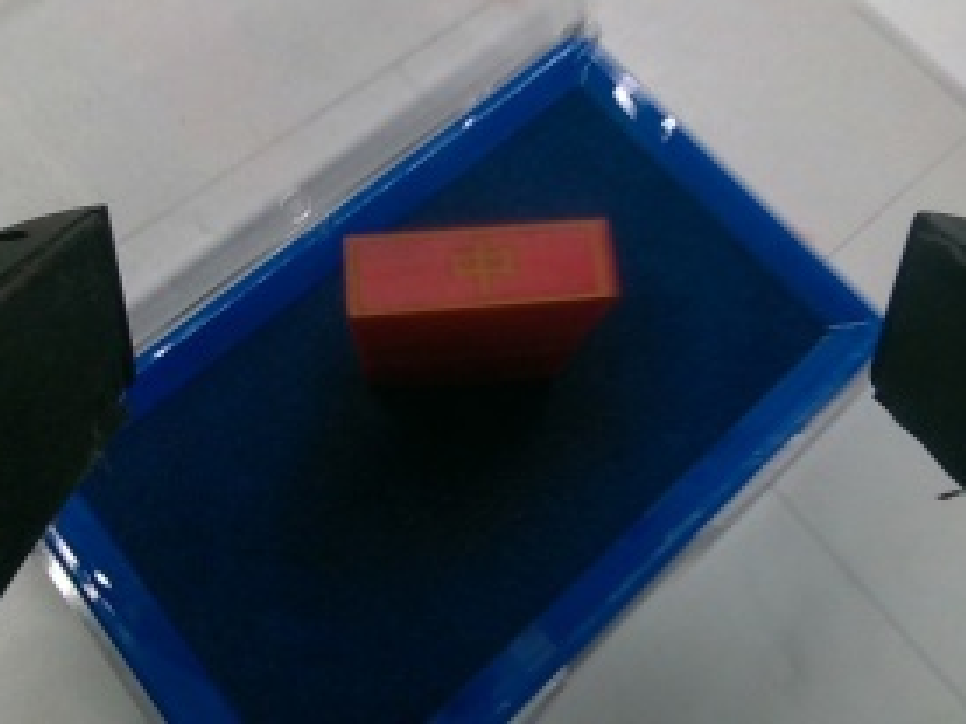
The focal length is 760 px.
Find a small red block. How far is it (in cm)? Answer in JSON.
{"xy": [481, 295], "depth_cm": 9.3}
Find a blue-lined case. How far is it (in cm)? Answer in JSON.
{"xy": [691, 463], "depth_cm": 12.7}
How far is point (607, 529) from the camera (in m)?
0.12
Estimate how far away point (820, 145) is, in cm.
16.4
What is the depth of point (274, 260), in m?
0.13
